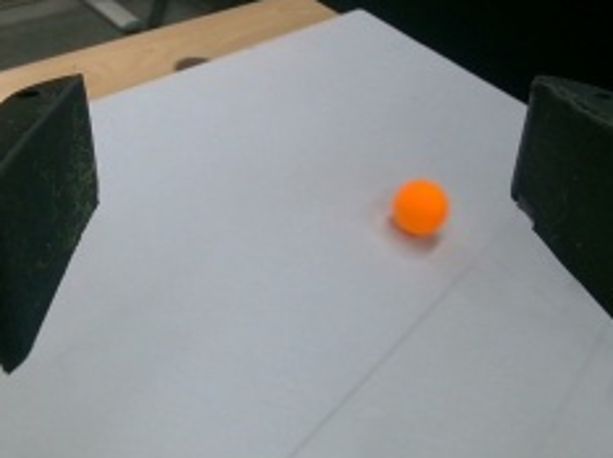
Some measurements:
How wide does the hand have to open to take the orange ball? Report lengths in metres. A rough figure will do. Just the number.
Answer: 0.04
Estimate how far from the lens the orange ball is. Report lengths in metres. A rough figure will do. Just the number.
Answer: 0.40
